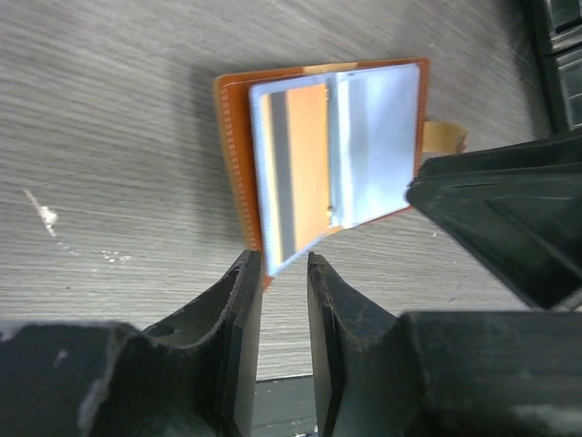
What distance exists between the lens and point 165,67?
166 millimetres

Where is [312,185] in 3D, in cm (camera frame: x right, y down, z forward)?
(1.2, -1.8, 20.5)

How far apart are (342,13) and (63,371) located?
0.706 feet

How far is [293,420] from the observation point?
294mm

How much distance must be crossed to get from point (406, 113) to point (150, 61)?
0.151m

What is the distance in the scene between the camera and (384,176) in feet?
0.785

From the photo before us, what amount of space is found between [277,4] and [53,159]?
0.125 meters

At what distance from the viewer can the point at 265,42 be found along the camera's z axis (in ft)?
0.606

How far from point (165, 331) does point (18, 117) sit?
0.126 meters

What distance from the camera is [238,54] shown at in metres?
0.180

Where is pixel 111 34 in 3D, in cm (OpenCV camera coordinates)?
(-7.4, -7.5, 15.2)

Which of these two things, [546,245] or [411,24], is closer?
[546,245]

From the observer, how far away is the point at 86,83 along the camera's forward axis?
15.3 cm

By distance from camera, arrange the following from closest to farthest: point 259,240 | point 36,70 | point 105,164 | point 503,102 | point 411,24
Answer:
point 36,70 → point 105,164 → point 259,240 → point 411,24 → point 503,102

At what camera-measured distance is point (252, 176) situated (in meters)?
0.177

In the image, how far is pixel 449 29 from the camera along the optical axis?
0.795 ft

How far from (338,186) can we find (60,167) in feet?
0.466

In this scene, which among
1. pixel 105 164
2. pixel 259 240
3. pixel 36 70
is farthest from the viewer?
pixel 259 240

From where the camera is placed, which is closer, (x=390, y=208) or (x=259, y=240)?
(x=259, y=240)

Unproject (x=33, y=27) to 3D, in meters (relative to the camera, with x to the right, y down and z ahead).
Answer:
(-0.096, -0.072, 0.139)

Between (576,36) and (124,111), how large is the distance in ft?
0.930

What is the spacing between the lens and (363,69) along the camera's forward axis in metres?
0.207

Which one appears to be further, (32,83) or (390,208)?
(390,208)
